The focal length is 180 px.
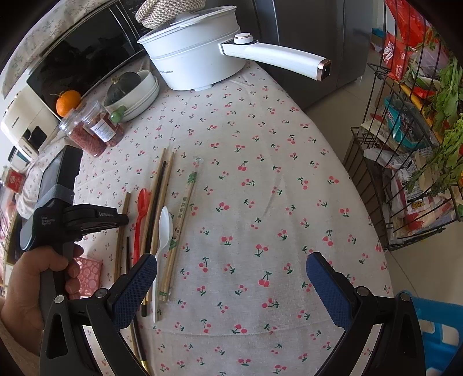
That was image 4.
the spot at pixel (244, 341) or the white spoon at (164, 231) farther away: the white spoon at (164, 231)
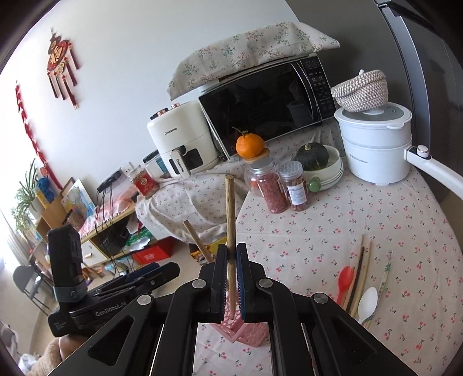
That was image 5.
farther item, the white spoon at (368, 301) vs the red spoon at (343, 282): the red spoon
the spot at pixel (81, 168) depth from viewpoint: 0.905 meters
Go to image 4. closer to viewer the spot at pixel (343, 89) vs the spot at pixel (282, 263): the spot at pixel (282, 263)
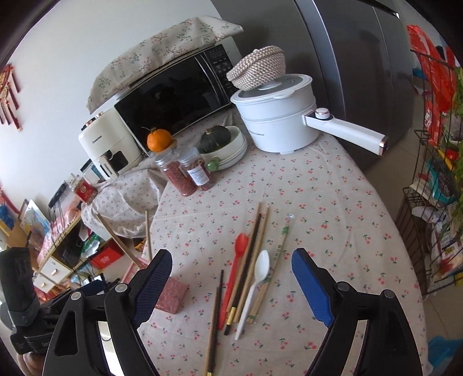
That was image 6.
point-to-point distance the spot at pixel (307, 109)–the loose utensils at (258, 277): 0.393 meters
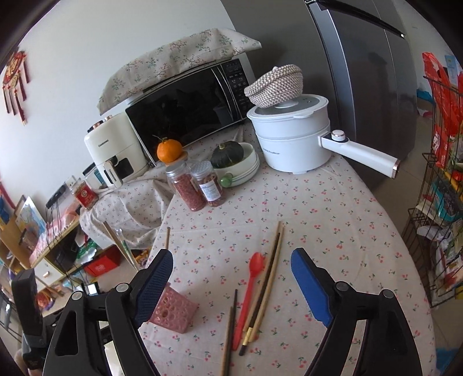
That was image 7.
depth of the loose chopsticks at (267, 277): 0.296 meters
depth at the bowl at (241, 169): 0.486 meters
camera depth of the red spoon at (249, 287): 0.289 meters
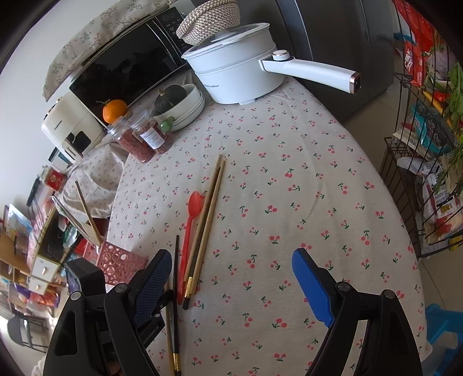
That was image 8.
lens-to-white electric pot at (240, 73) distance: 0.313 meters
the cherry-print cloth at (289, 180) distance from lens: 0.259 meters
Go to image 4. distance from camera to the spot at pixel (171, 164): 0.281 meters
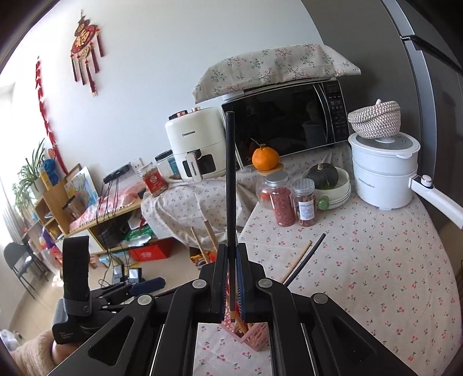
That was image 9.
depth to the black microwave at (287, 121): 0.551 meters
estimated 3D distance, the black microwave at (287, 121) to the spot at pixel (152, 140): 0.747 meters
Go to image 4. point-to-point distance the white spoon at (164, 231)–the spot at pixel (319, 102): 0.812 meters
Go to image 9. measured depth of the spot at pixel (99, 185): 1.043 meters
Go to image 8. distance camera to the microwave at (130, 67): 0.386 meters
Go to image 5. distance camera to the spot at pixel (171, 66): 0.663 meters
